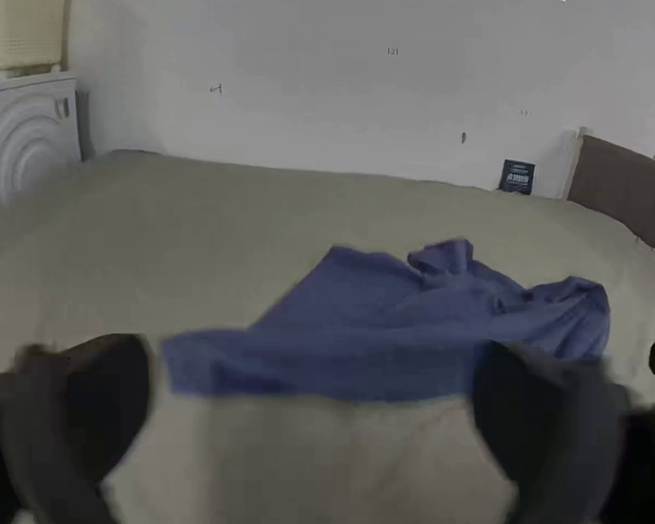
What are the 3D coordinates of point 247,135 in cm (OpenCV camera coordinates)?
(-30.3, -46.8, 107.7)

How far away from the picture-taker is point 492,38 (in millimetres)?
880

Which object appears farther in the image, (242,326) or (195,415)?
(242,326)

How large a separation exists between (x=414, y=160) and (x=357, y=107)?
30.5 cm

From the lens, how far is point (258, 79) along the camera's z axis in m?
0.967

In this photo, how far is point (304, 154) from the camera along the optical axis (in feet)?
3.678

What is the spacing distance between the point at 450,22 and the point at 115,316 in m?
1.304

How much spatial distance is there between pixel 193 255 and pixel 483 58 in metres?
1.203

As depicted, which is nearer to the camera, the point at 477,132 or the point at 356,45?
the point at 356,45

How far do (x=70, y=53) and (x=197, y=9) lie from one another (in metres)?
0.652

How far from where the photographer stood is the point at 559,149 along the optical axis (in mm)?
1121

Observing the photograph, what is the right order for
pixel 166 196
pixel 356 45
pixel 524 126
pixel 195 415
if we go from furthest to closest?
pixel 524 126, pixel 356 45, pixel 166 196, pixel 195 415

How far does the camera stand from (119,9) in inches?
29.85

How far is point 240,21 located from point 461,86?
871mm

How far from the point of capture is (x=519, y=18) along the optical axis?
824 millimetres

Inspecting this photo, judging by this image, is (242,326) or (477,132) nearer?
(242,326)

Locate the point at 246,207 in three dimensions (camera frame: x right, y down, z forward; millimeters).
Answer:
(-193, -126, 720)

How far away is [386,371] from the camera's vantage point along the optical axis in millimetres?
366

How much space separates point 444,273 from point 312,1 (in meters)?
0.987

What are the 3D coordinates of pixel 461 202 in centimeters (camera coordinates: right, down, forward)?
(43.6, -17.8, 94.2)

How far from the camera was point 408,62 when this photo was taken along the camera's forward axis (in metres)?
0.944

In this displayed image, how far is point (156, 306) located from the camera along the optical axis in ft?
1.314

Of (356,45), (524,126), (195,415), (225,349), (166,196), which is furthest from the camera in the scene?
(524,126)
